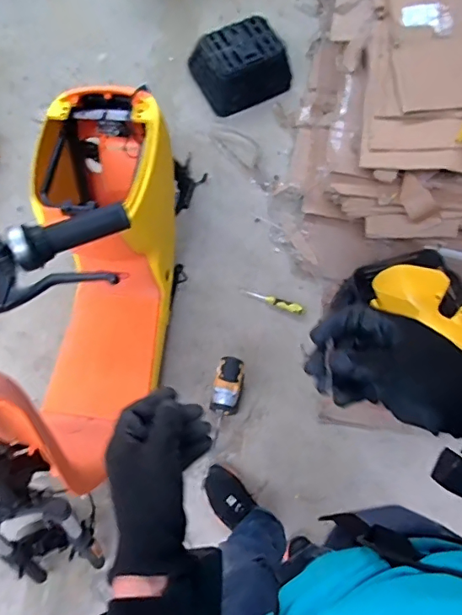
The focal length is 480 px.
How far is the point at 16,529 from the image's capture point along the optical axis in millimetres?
1111

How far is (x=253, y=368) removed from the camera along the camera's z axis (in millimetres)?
1364

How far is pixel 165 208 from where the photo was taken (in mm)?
1229

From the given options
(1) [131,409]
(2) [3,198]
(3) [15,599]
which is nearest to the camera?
(1) [131,409]

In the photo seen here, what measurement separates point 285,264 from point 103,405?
0.677 m

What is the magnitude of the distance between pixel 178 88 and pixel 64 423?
120.4 cm

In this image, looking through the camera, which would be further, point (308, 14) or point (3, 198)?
point (308, 14)

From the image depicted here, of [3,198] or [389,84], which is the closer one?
[389,84]

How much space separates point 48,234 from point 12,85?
1423mm

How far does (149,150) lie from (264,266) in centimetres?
57.2

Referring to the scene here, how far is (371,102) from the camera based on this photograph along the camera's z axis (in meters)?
1.294

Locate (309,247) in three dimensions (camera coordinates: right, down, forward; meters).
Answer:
(0.248, -0.190, 1.499)

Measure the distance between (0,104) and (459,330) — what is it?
1.640m

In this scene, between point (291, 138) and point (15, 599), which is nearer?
point (15, 599)

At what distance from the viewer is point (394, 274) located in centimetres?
129.7

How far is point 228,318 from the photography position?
1.419 m

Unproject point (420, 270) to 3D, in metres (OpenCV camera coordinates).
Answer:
(0.505, -0.098, 1.269)

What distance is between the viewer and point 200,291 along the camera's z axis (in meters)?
1.420

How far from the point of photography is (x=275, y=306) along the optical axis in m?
1.427

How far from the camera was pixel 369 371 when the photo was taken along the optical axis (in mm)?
381

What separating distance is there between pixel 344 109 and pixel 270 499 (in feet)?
3.709

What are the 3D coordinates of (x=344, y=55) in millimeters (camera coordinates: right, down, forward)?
(364, -810, 1525)

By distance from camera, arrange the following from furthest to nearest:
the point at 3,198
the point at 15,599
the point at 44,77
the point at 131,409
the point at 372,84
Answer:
1. the point at 44,77
2. the point at 3,198
3. the point at 372,84
4. the point at 15,599
5. the point at 131,409
